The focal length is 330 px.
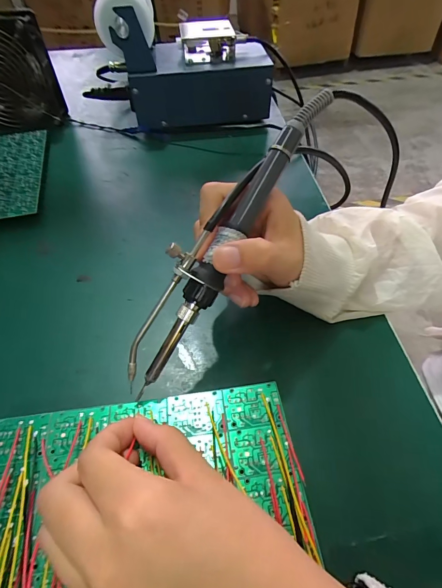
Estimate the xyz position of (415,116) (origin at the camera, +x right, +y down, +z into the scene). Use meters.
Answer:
(1.065, -0.975, 1.819)

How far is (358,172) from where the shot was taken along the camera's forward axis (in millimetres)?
1569

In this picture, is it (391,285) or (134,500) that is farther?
(391,285)

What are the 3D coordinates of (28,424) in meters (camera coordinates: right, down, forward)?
(-0.115, 0.078, 0.198)

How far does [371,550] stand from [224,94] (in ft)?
1.519

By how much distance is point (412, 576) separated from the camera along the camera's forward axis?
0.167m

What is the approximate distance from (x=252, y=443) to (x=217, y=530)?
70 mm

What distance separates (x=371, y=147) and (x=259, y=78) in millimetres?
1527

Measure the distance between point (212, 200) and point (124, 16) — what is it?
29.8cm

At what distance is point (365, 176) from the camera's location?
155.6cm

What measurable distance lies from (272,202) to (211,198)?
0.129 ft

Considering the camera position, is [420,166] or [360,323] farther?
[420,166]

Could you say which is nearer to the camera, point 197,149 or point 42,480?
point 42,480

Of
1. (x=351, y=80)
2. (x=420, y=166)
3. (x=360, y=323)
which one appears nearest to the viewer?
(x=360, y=323)

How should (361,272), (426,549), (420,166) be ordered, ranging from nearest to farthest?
1. (426,549)
2. (361,272)
3. (420,166)

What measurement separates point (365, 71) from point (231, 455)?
2592 mm

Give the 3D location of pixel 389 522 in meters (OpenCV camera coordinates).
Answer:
(0.091, 0.124, 0.179)

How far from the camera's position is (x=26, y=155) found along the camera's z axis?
63.2cm

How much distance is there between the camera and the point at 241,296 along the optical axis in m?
0.216

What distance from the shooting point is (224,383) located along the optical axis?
23.1 centimetres

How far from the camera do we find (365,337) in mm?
251

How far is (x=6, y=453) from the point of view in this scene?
0.620 feet

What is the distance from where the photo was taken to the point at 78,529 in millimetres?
128
